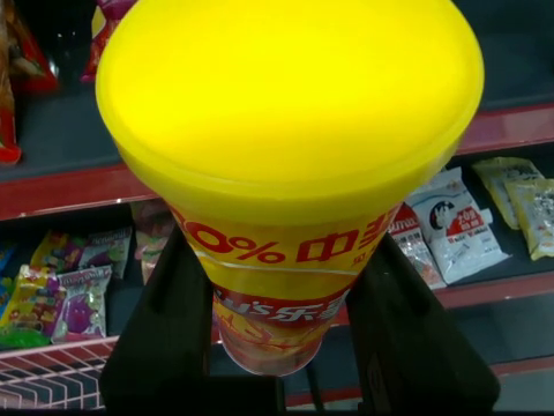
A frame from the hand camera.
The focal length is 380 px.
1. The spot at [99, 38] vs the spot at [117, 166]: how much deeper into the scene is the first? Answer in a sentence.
Depth difference is 8.8 centimetres.
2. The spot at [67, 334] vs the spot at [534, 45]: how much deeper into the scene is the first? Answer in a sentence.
Depth difference is 18.1 centimetres.
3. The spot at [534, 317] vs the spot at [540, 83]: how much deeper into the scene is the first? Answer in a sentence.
Depth difference is 67.9 centimetres.
